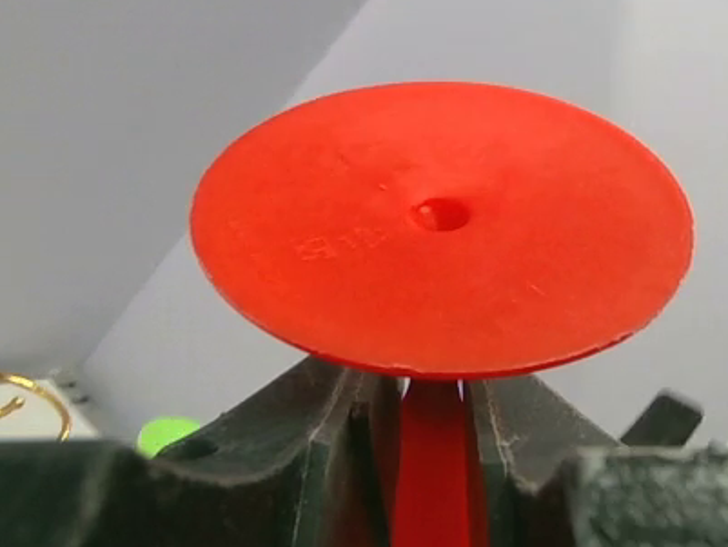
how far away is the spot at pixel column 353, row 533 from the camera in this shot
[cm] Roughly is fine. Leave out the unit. 8
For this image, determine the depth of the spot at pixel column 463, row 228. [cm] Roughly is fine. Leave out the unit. 10
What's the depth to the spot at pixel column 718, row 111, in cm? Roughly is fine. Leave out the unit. 79
